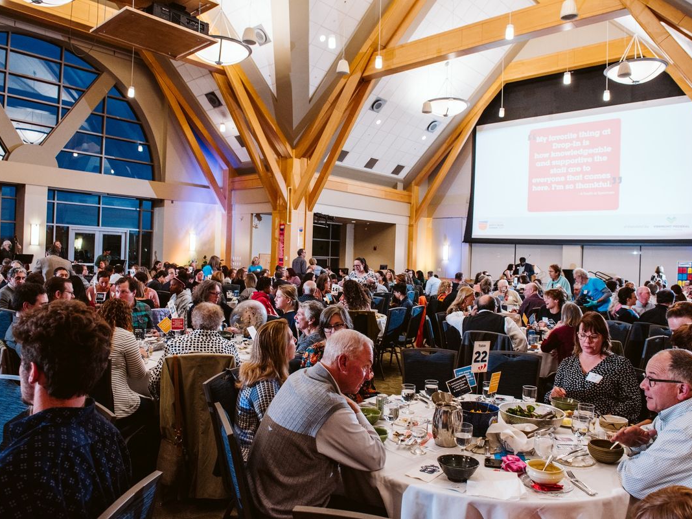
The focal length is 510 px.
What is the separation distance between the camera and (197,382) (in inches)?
121

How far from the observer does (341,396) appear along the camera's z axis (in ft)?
6.59

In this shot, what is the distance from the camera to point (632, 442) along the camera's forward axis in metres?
2.14

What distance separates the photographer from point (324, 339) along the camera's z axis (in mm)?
3636

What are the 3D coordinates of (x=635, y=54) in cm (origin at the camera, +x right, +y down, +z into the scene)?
(663, -468, 1169)

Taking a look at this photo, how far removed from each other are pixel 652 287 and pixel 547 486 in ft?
22.4

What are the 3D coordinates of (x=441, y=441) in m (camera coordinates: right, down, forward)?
(0.42, 0.80, 2.25)

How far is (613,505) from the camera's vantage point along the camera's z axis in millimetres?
1833

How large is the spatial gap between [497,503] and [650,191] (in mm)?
13568

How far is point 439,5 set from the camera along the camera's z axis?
11.2 m

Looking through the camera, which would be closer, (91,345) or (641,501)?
(641,501)

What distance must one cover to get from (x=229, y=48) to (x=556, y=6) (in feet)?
17.4

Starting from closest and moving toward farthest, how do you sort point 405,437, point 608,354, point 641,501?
1. point 641,501
2. point 405,437
3. point 608,354

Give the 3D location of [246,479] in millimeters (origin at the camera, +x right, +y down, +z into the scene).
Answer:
(-382, 844, 1974)

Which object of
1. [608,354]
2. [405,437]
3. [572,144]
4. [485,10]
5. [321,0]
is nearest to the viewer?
[405,437]

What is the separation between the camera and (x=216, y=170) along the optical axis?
1588cm

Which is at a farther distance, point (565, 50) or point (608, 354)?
point (565, 50)

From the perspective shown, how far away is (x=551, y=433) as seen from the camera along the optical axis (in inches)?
93.9

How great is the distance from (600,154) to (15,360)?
14180mm

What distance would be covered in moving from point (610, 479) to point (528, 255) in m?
14.2

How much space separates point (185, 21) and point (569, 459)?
267 inches

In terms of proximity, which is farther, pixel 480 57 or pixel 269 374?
pixel 480 57

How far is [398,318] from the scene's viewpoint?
6812 millimetres
